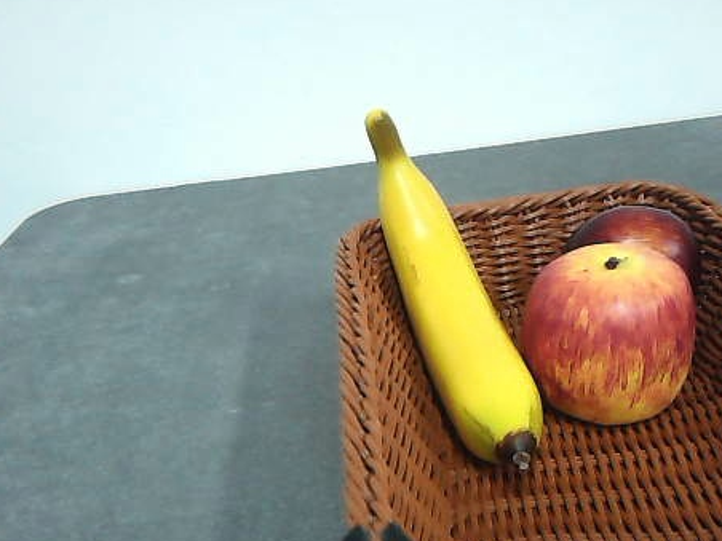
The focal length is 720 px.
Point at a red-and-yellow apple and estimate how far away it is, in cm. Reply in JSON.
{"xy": [609, 332], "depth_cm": 27.9}
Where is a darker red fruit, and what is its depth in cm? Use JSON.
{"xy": [634, 232], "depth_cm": 33.1}
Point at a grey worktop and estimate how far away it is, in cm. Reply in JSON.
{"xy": [109, 404], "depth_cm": 38.4}
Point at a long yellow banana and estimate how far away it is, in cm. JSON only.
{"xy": [452, 310], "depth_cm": 32.0}
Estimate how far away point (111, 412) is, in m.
0.378
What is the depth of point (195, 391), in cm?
38.6
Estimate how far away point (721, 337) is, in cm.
32.9
